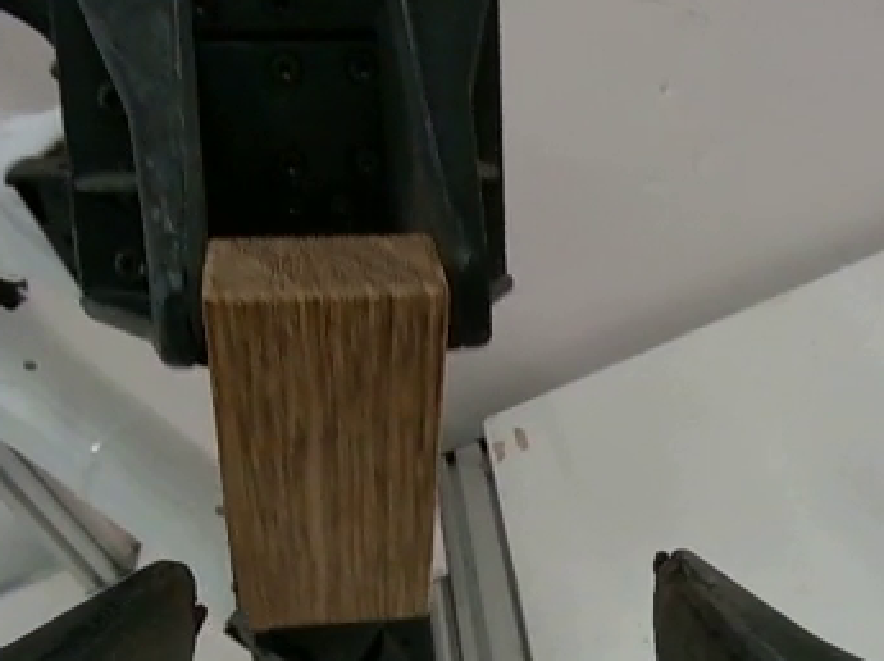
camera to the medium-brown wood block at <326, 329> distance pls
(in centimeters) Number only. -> 12.7
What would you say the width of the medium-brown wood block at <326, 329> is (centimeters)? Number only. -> 2.9
